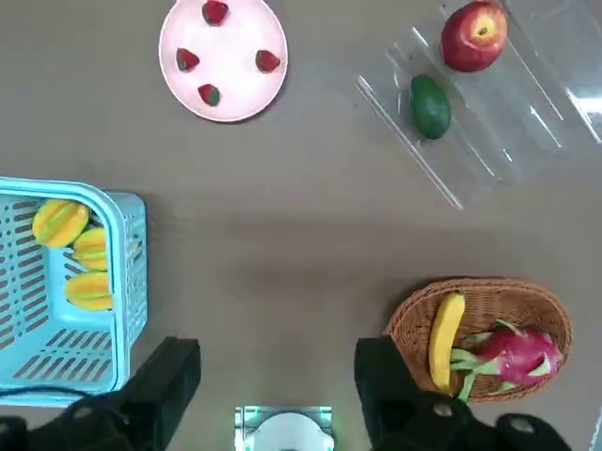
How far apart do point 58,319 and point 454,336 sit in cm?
74.2

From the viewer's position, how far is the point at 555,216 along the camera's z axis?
66.2 centimetres

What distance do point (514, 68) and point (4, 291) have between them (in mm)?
887

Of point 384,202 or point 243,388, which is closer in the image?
point 384,202

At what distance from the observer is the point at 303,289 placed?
2.229ft

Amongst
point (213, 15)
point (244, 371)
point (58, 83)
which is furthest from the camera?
point (244, 371)

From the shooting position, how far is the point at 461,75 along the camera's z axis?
59.9 cm

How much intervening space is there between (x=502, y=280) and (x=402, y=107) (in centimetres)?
34.5

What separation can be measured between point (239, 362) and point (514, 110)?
679 mm

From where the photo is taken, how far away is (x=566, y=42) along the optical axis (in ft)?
1.950

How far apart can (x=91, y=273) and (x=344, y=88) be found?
52.7 cm

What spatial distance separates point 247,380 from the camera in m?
0.720

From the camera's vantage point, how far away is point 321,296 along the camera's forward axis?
68.4 cm

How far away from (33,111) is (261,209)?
404mm

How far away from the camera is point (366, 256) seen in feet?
2.193

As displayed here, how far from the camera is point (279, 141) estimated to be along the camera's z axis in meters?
0.615

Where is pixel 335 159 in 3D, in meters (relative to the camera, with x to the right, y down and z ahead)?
(0.054, -0.121, 0.625)

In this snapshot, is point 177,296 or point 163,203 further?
point 177,296

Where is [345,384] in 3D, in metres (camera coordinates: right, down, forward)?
(0.084, 0.313, 0.730)

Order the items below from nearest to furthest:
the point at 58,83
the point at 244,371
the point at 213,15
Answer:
1. the point at 213,15
2. the point at 58,83
3. the point at 244,371

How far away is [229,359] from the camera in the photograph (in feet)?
2.324

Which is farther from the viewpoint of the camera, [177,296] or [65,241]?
[177,296]

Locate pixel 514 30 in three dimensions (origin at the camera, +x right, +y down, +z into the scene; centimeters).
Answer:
(34.2, -32.4, 58.7)
